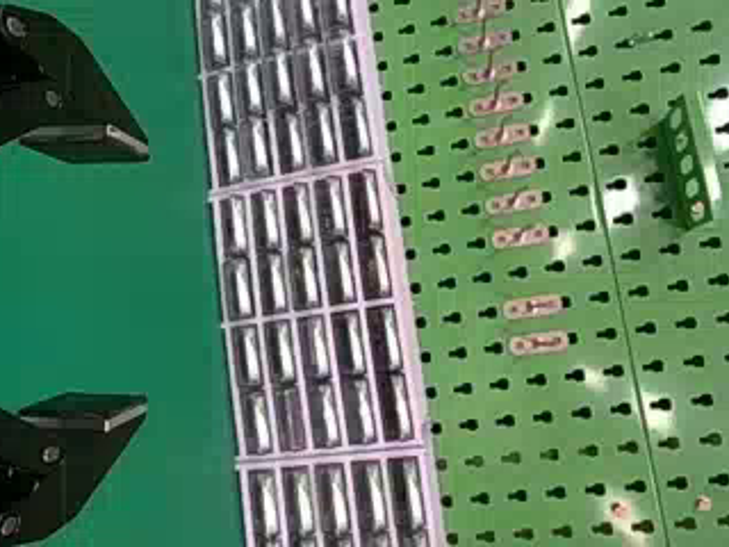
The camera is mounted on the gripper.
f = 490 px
Compare pixel (x=675, y=313) with pixel (x=418, y=486): which one is closer to the camera?
A. pixel (x=418, y=486) B. pixel (x=675, y=313)
A. pixel (x=418, y=486)
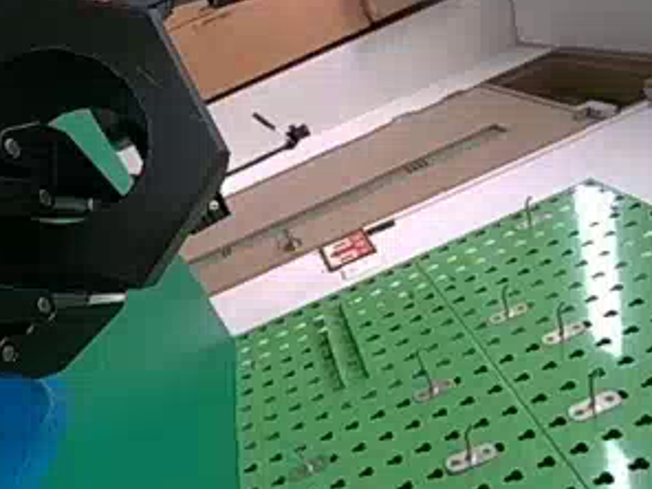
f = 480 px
Compare pixel (x=529, y=450) with pixel (x=393, y=302): which one is closer to the camera?
A. pixel (x=529, y=450) B. pixel (x=393, y=302)
A. pixel (x=529, y=450)
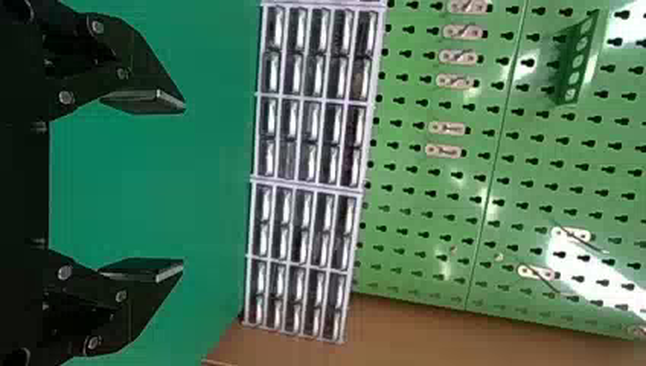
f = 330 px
Compare pixel (x=456, y=311) with pixel (x=489, y=154): which one is closer to the camera?
A. pixel (x=489, y=154) B. pixel (x=456, y=311)
A. pixel (x=489, y=154)
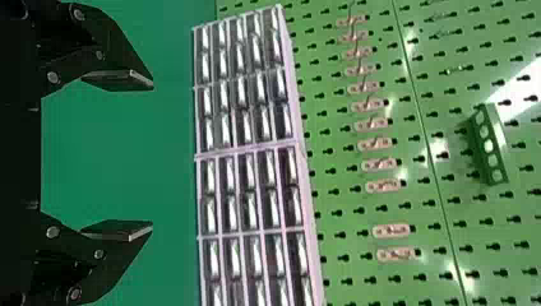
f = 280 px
Compare pixel (x=106, y=115) with pixel (x=378, y=23): which one is closer to the camera?
A. pixel (x=378, y=23) B. pixel (x=106, y=115)
B. pixel (x=106, y=115)
